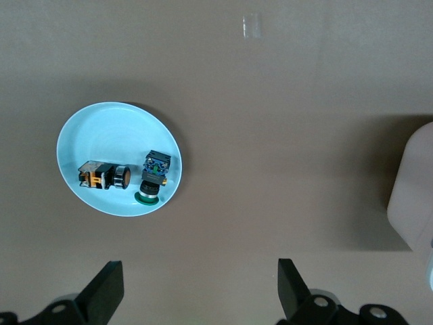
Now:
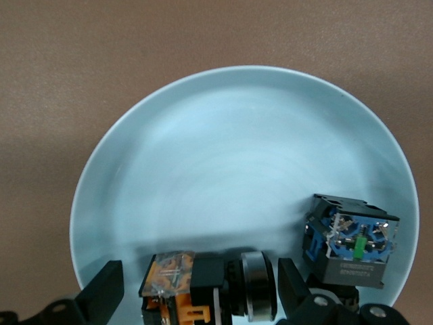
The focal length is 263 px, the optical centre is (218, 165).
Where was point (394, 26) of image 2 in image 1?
[183, 94]
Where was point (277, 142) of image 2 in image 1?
[137, 128]
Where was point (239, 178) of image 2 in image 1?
[122, 138]
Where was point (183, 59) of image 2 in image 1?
[104, 92]
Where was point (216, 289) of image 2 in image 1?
[103, 172]
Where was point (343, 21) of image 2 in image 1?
[164, 89]
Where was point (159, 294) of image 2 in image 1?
[85, 171]
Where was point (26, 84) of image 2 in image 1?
[46, 89]
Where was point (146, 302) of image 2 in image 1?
[80, 173]
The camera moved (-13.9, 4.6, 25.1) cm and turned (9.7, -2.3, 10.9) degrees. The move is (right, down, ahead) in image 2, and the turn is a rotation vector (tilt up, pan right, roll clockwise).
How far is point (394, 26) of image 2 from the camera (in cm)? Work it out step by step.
Same point in image 1: (183, 94)
Lens distortion: small
With the camera's turn undone = (183, 94) rotated by (-9.7, 2.3, -10.9) degrees = (186, 147)
Disparity in x = 186 - 394 = -208 px
Pixels from centre = 186 - 218 = -32 px
Depth = (focal length × move right - pixels from centre × move ahead) / disparity = (263 × (-13.9) - (-32) × 25.1) / (-208) = (-3655.7 - (-803.2)) / (-208) = -2852.5 / (-208) = 13.7 cm
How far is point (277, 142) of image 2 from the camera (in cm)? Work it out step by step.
Same point in image 1: (137, 128)
Lens distortion: small
With the camera's turn undone = (137, 128) rotated by (-9.7, 2.3, -10.9) degrees = (147, 187)
Disparity in x = 147 - 277 = -130 px
Pixels from centre = 147 - 218 = -71 px
Depth = (focal length × move right - pixels from centre × move ahead) / disparity = (263 × (-13.9) - (-71) × 25.1) / (-130) = (-3655.7 - (-1782.1)) / (-130) = -1873.6 / (-130) = 14.4 cm
